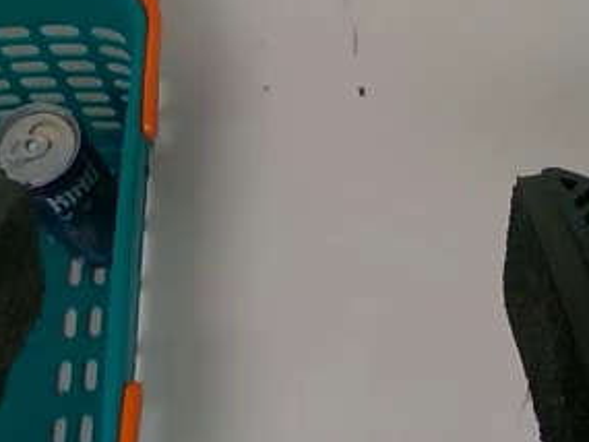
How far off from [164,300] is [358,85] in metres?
0.17

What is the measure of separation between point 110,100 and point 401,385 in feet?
0.99

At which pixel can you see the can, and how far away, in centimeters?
[38,139], 47.5 centimeters

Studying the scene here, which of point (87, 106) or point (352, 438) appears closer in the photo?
point (352, 438)

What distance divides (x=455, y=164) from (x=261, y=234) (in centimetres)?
11.9

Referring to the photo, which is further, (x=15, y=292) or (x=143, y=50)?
(x=143, y=50)

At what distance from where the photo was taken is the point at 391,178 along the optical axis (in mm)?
464

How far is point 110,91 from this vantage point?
576mm

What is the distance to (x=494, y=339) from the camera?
429 mm

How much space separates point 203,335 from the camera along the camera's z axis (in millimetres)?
441

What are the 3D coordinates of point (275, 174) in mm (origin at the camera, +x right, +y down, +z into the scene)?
(-10, -28, 470)

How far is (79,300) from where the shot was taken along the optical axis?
600 mm

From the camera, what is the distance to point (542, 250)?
101 mm

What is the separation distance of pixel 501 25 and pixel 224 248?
0.22 m

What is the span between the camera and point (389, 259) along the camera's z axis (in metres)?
0.45

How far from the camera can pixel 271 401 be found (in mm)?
427

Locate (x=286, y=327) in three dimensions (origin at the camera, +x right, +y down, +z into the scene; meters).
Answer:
(-0.004, 0.055, 0.440)

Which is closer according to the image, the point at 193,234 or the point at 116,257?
the point at 116,257
